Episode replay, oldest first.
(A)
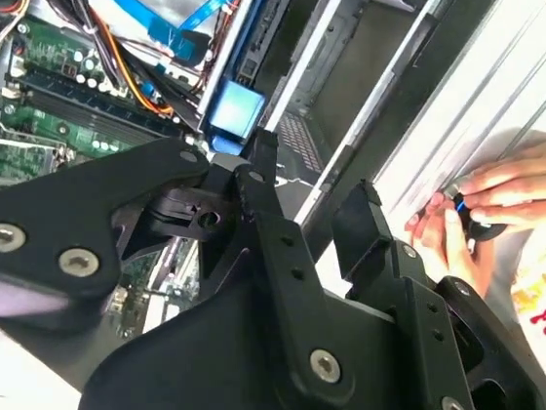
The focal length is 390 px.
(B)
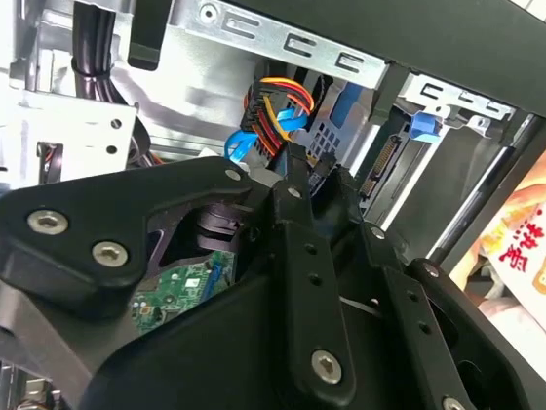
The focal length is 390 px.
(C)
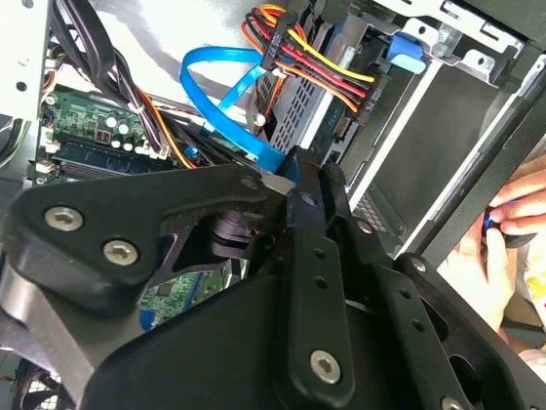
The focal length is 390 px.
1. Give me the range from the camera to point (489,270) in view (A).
It's roughly 45.7 centimetres from the lens.
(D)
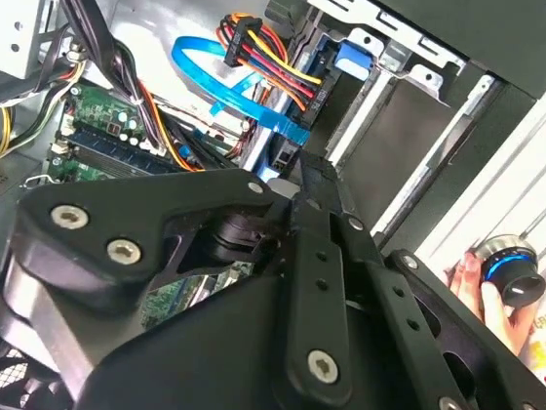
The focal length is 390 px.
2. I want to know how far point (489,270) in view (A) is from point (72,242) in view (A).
Somewhere around 49.4 centimetres.
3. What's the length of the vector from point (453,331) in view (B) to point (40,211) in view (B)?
Straight line: 10.1 centimetres.
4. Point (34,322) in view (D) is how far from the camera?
The camera is 7.0 centimetres from point (34,322) in view (D).
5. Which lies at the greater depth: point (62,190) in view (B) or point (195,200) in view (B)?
I'd go with point (195,200) in view (B).
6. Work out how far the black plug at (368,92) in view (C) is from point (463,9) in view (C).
Straight line: 4.8 centimetres.
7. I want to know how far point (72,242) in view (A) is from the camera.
6.7 centimetres.
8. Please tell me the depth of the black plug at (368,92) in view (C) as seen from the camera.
Somewhere near 16.9 centimetres.
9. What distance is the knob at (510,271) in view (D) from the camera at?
Depth: 38.9 centimetres.
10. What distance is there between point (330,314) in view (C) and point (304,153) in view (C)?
Roughly 8.7 centimetres in a straight line.
